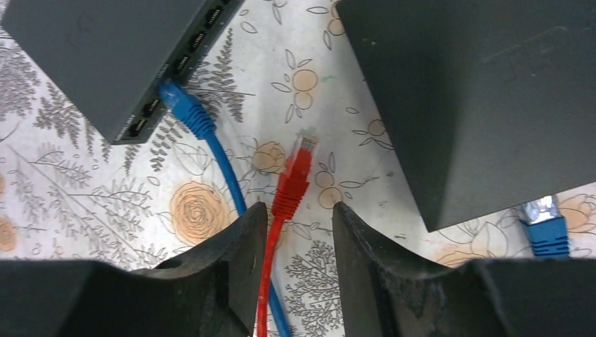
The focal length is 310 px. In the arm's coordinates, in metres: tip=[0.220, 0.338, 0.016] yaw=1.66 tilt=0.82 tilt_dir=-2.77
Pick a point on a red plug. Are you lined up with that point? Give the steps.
Red plug: at (292, 185)
Where the gripper would land if lowered vertically: (301, 207)
Gap right in the picture ~ -0.003 m
Gap up in the picture ~ 0.012 m
Picture right, in the arm's axes = (cos(yaw), sin(yaw)) = (cos(1.66), sin(1.66)) = (-0.089, 0.996)
Picture up, in the arm's axes = (-sin(yaw), cos(yaw)) = (-0.996, -0.089)
Move = gap right * picture right + gap up * picture up = -0.003 * (-0.089, 0.996) + 0.012 * (-0.996, -0.089) = (-0.012, -0.004) m
Target = tip + move = (0.220, 0.338) + (-0.012, -0.004) = (0.208, 0.334) m
Length of the move = sqrt((-0.012)**2 + (-0.004)**2) = 0.013 m
Lined up (within 0.02 m)? 0.013 < 0.02, so yes
